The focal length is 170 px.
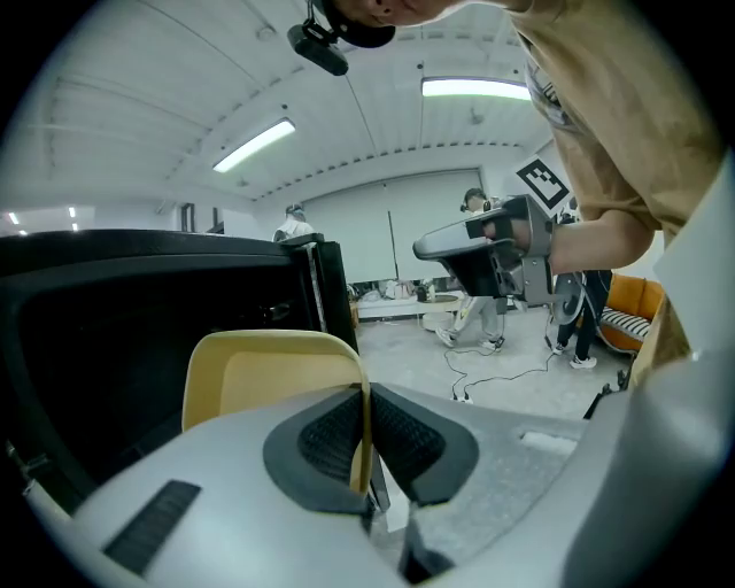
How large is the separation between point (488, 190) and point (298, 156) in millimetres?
3194

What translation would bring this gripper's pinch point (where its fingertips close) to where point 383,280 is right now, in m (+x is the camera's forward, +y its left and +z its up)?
(3.188, -0.293, 0.339)

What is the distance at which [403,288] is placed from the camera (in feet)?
10.144

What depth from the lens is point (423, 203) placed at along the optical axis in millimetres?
2855

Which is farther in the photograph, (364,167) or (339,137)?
(364,167)

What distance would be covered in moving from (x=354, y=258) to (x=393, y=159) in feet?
6.371

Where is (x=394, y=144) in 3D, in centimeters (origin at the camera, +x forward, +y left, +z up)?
(220.9, -42.9, 239.5)

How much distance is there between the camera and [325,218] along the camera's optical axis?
3109mm

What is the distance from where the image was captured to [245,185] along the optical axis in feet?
7.370

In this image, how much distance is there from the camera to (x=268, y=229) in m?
3.148

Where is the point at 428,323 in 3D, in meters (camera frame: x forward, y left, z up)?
(2.323, -0.858, -0.385)

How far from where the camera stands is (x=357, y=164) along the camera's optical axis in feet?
8.580

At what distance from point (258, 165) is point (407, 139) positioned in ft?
7.424

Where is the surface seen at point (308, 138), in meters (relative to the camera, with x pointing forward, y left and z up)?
(1.731, 0.764, 2.046)

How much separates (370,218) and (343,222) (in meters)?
0.500

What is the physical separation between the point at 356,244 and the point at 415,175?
168.9 centimetres

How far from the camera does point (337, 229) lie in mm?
3144

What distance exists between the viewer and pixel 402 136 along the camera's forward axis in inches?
79.61

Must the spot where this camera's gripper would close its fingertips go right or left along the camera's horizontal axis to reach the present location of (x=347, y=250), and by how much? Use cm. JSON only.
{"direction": "left", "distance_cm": 38.6}

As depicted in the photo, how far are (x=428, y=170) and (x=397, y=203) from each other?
80.5 cm

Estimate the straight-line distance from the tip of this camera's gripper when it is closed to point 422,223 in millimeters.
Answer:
3302

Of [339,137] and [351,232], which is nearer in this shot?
[339,137]

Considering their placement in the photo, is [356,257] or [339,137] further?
[356,257]

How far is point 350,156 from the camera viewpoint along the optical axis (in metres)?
2.367
